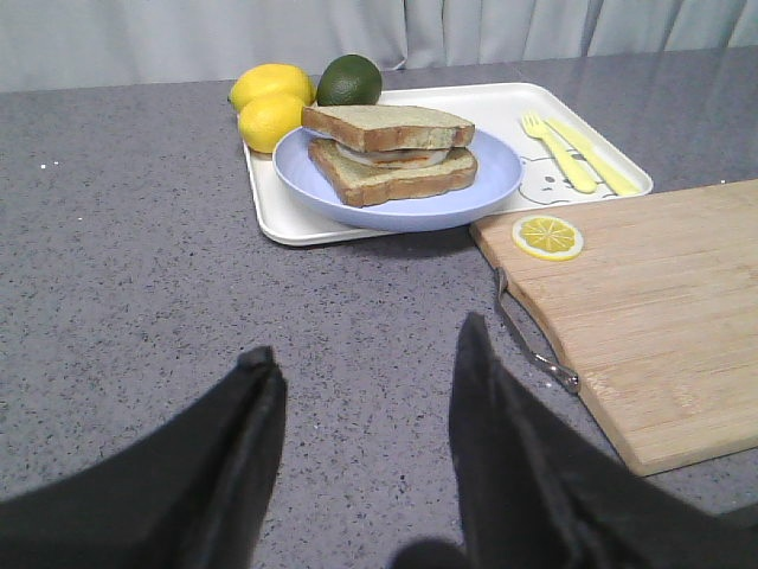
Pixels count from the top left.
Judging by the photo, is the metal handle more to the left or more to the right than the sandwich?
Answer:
right
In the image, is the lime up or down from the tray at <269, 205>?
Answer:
up
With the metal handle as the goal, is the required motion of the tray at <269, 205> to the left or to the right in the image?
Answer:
right
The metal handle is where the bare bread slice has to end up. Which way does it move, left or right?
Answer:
right
